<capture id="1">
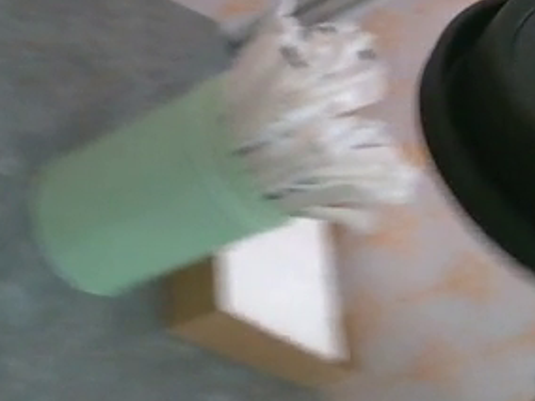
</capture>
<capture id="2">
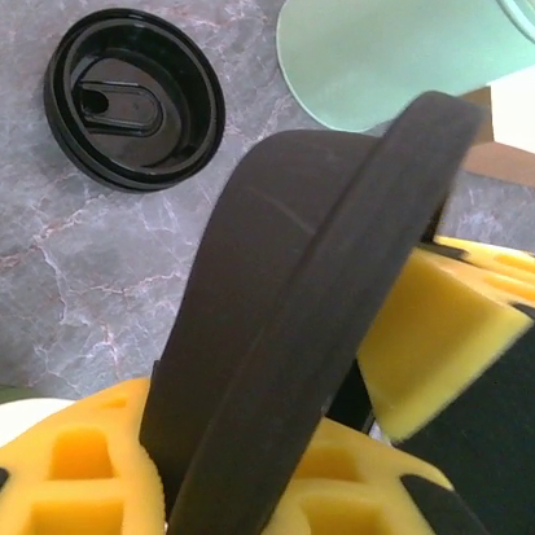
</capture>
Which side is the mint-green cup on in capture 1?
left

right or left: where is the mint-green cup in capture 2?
right

